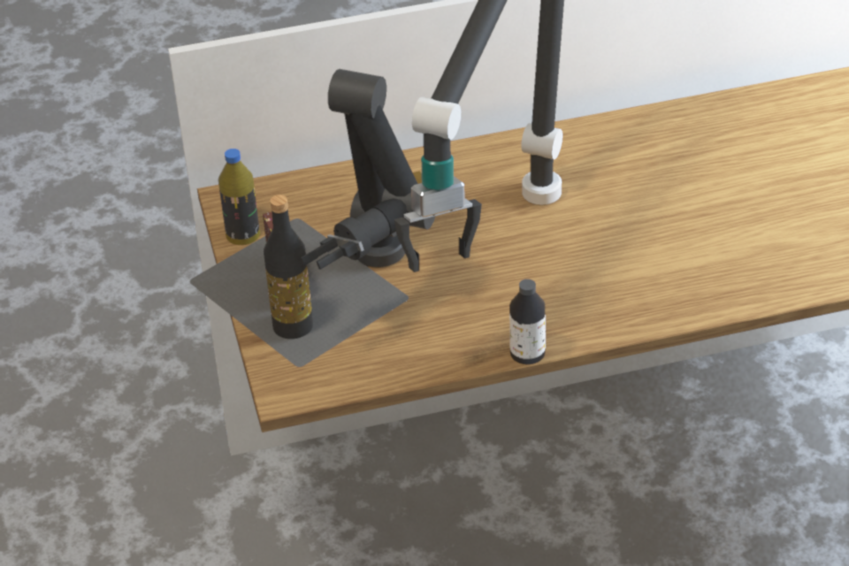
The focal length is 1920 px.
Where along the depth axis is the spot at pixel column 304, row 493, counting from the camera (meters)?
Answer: roughly 4.39 m
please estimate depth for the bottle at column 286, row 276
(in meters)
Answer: roughly 3.45 m
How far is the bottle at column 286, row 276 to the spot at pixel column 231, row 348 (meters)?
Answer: roughly 0.86 m
